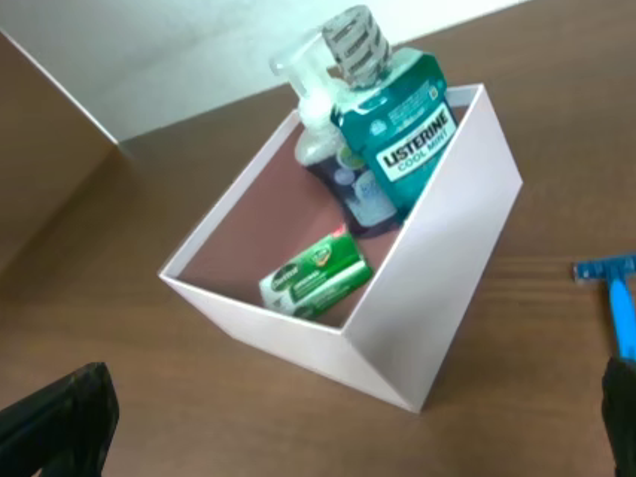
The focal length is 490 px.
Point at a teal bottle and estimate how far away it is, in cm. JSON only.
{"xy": [396, 122], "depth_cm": 30.2}
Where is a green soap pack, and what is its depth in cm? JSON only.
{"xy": [326, 272], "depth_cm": 37.1}
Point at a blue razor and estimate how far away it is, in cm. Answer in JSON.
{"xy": [611, 270], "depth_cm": 27.3}
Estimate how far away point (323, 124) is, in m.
0.341
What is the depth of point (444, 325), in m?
0.296
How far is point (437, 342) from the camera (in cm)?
29.2
